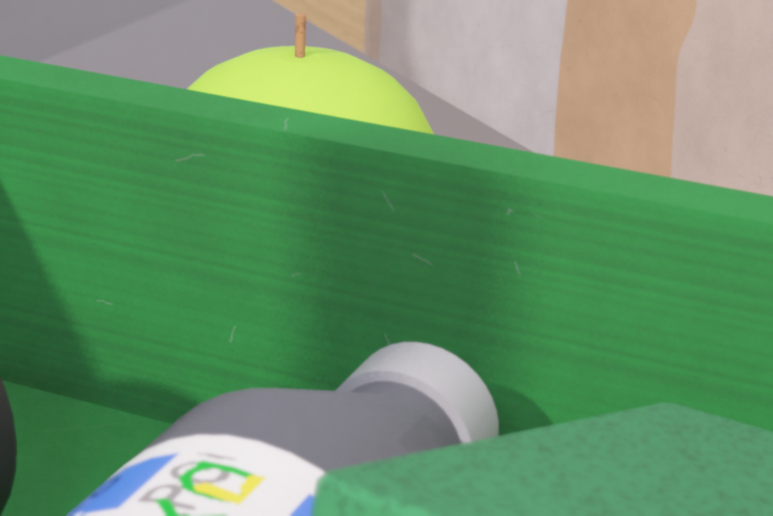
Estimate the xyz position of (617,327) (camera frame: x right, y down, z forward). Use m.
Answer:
(0.044, 0.013, 0.336)

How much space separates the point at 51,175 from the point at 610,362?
125 mm

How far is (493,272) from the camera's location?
13.47 inches

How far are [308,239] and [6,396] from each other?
0.076 meters

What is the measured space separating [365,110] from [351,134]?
0.200 ft

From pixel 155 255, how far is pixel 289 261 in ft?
0.104

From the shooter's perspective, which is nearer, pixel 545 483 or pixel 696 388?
pixel 545 483

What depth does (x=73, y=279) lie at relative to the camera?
38.4cm

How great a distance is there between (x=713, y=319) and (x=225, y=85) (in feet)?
0.464

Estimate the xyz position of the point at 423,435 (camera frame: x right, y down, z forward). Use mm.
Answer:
(6, 29, 294)

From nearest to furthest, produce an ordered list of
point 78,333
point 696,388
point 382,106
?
point 696,388
point 78,333
point 382,106

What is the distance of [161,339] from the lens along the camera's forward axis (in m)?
0.380

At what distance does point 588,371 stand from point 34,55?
13.79 inches

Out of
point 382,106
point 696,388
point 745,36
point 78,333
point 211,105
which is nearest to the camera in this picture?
point 696,388

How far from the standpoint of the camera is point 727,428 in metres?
0.263

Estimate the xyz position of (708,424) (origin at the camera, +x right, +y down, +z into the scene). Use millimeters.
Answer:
(48, 25, 263)

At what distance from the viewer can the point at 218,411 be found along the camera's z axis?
0.902ft

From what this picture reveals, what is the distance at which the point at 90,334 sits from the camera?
388 millimetres

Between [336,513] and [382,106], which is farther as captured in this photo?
[382,106]

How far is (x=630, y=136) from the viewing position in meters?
0.803

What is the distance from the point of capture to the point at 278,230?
359 mm

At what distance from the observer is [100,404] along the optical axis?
39.4cm

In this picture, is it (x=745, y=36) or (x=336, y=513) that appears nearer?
(x=336, y=513)
